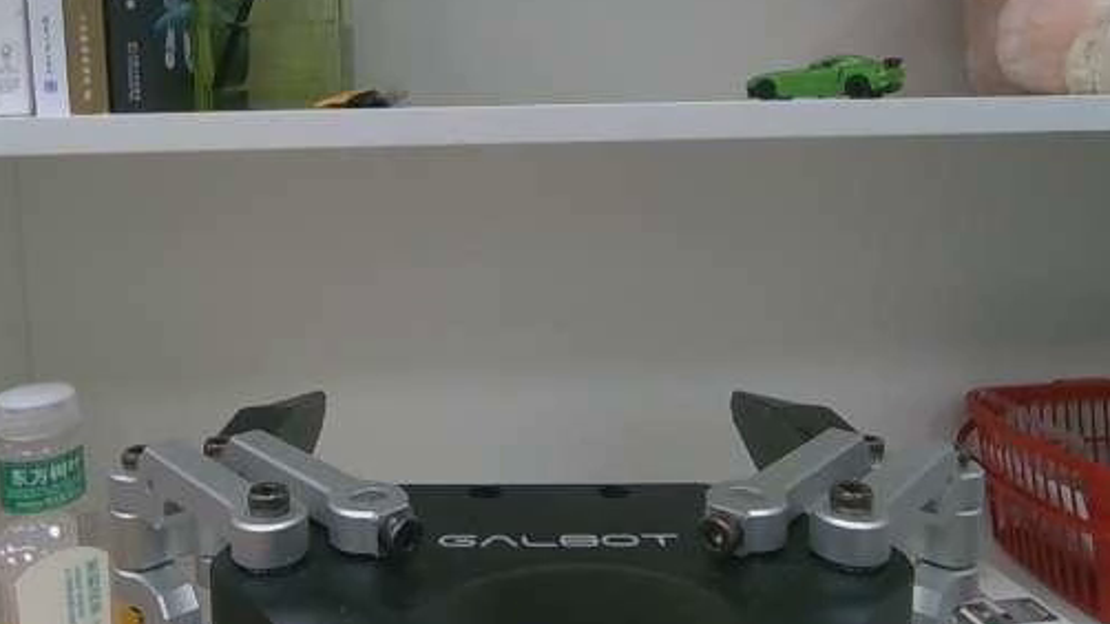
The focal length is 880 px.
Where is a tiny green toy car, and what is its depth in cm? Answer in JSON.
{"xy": [839, 76], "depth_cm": 46.5}
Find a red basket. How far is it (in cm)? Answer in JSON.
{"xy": [1084, 461], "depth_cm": 55.3}
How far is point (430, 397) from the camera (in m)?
0.677
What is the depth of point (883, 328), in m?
0.697
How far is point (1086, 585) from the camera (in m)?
0.575
